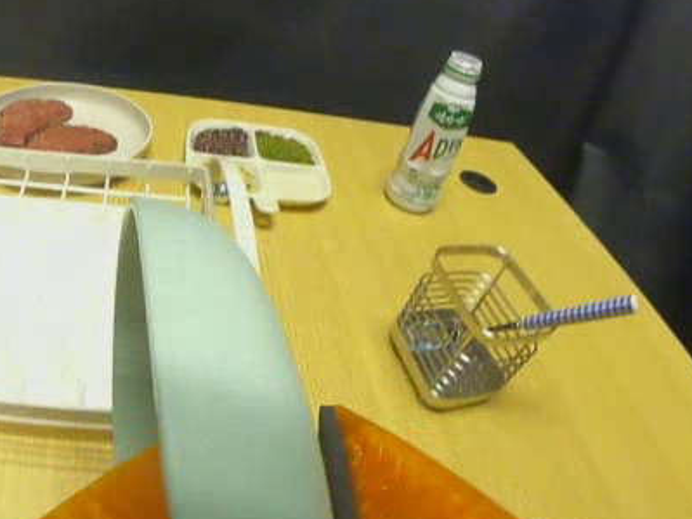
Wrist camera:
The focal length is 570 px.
Input: Find the distance between the surface at column 620, row 467 and the camera. [cm]
Output: 39.5
Input: camera to the blue-and-white striped handle at pixel column 567, row 315 distance pls
[cm]
Output: 35.4
Input: Work out how far the surface at column 32, row 169 is from the camera's viewpoint. [cm]
Output: 43.9
